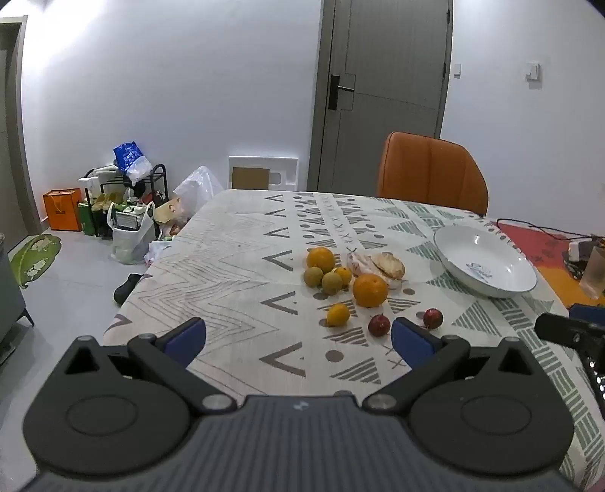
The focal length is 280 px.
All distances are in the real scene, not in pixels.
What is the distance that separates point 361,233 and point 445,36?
189.6cm

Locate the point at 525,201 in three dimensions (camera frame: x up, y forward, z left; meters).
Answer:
(0.235, 0.960, -1.019)

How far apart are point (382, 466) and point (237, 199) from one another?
24.13 inches

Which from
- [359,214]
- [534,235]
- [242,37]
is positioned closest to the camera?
[359,214]

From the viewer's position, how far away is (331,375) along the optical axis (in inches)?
9.89

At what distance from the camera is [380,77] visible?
151.0cm

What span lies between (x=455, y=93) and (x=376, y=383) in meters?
1.919

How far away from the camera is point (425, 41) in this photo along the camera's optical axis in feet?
4.434

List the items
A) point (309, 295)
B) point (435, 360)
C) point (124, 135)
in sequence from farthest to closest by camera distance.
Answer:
1. point (124, 135)
2. point (309, 295)
3. point (435, 360)

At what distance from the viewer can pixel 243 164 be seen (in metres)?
1.764

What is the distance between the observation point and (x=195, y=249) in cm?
41.7

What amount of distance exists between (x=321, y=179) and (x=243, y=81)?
852 mm

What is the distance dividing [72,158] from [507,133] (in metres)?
2.979

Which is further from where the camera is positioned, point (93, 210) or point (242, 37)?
point (93, 210)

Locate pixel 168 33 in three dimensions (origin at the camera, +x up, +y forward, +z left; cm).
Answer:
(146.3, 128.5, 87.4)

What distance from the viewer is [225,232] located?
471mm

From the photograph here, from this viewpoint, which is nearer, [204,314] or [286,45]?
[204,314]

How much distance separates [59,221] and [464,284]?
2761 millimetres

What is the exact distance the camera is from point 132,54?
4.353ft

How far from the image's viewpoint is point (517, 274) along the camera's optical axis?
15.66 inches

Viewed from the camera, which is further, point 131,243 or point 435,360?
point 131,243

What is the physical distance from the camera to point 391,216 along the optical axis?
57.9cm

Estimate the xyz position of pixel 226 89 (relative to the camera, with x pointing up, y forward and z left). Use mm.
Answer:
(1047, 1544, 472)
